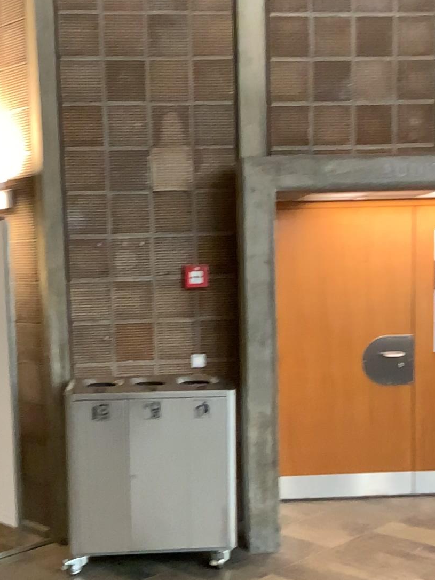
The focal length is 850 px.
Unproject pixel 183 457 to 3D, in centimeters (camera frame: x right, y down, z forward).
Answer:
(-18, 90, 453)

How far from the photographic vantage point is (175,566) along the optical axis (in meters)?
4.57

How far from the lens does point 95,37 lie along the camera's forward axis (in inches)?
196

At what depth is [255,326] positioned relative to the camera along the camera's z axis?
4.78 m

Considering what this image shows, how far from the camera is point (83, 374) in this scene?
16.1 feet

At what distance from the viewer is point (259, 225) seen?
15.6ft

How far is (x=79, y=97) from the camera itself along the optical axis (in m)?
4.99

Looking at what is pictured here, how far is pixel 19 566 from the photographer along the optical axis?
4.57 meters

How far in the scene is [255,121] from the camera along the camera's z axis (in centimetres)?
493

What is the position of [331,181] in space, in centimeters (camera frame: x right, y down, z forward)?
(65, -62, 491)

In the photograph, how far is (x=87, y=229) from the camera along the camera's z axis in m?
5.01

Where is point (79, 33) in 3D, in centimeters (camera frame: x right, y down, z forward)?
(-80, -147, 499)
